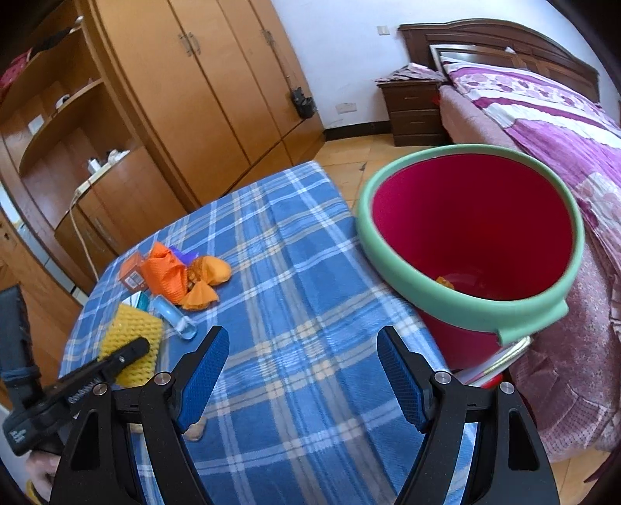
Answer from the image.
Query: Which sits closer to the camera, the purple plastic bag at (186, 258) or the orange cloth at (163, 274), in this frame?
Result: the orange cloth
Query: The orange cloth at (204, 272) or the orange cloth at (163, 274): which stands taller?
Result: the orange cloth at (163, 274)
